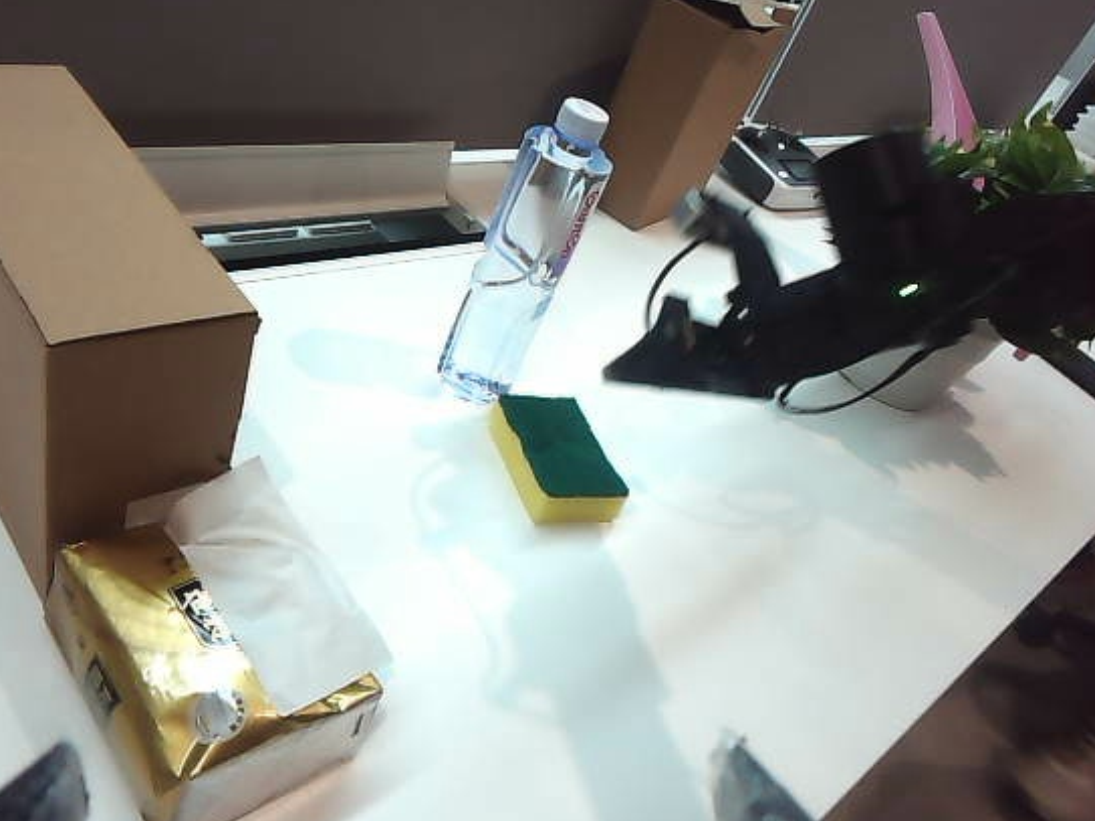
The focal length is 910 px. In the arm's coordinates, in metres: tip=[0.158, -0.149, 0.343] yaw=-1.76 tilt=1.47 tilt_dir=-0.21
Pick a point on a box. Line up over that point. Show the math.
Box: pixel (81, 333)
Where the gripper would land: below the picture
Offset right in the picture: about -0.123 m
Offset up in the picture: about 0.259 m
Picture right, in the arm's axes = (cos(yaw), sin(yaw)) = (cos(-1.76), sin(-1.76)) = (-0.188, -0.982)
Picture up, in the arm's axes = (-sin(yaw), cos(yaw)) = (0.982, -0.188)
Move = offset right * picture right + offset up * picture up = -0.123 * (-0.188, -0.982) + 0.259 * (0.982, -0.188) = (0.277, 0.072) m
New position = tip + move = (0.158, -0.149) + (0.277, 0.072) = (0.435, -0.077) m
Length of the move = sqrt(0.277^2 + 0.072^2) = 0.286 m
Already lined up (within 0.02 m)? 0.286 >= 0.02, so no
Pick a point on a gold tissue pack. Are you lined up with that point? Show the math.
Gold tissue pack: pixel (198, 737)
Where the gripper would land: below the picture
Offset right in the picture: about -0.044 m
Offset up in the picture: about 0.175 m
Picture right, in the arm's axes = (cos(yaw), sin(yaw)) = (cos(-1.76), sin(-1.76)) = (-0.188, -0.982)
Picture up, in the arm's axes = (-sin(yaw), cos(yaw)) = (0.982, -0.188)
Move = offset right * picture right + offset up * picture up = -0.044 * (-0.188, -0.982) + 0.175 * (0.982, -0.188) = (0.180, 0.010) m
New position = tip + move = (0.158, -0.149) + (0.180, 0.010) = (0.338, -0.139) m
Length of the move = sqrt(0.180^2 + 0.010^2) = 0.180 m
Lined up (within 0.02 m)? 0.180 >= 0.02, so no
